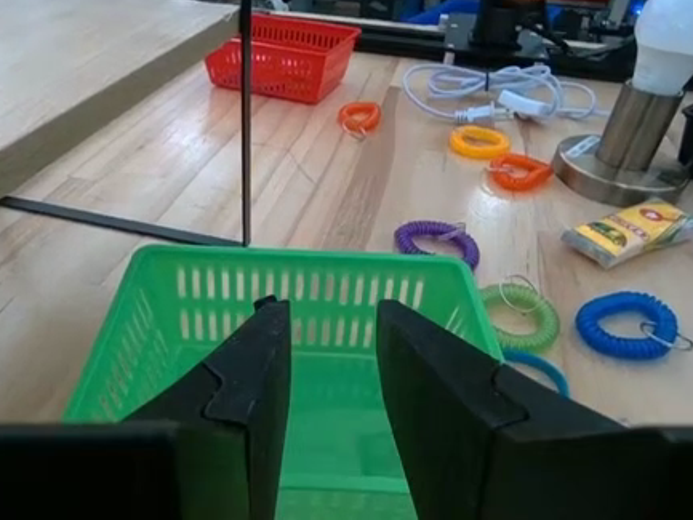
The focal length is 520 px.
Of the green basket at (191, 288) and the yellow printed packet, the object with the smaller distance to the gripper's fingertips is the green basket.
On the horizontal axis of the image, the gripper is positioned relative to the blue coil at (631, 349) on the left.
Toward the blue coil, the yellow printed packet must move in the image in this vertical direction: down.
